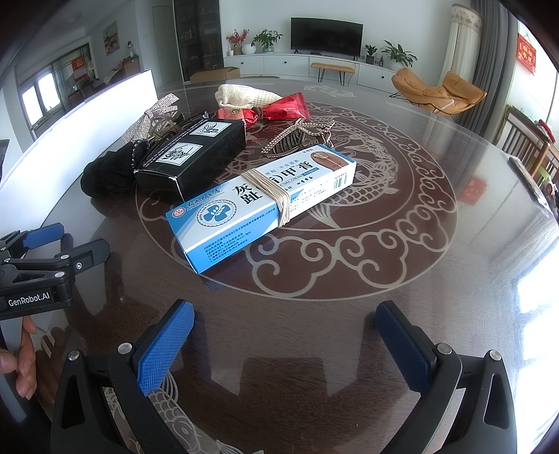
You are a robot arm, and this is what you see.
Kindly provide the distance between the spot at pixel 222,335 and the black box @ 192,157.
5.1 inches
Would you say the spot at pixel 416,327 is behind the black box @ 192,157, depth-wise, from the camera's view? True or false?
false
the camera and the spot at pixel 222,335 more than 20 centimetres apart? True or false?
false
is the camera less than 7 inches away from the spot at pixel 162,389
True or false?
true
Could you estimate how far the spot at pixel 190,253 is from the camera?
4.2 inches
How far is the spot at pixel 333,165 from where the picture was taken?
6.0 inches
